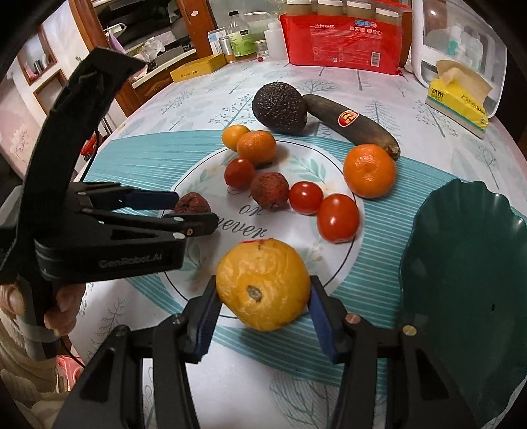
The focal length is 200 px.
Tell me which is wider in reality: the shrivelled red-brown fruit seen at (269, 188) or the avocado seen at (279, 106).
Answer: avocado
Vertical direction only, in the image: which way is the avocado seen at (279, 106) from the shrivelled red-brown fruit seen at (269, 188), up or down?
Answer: up
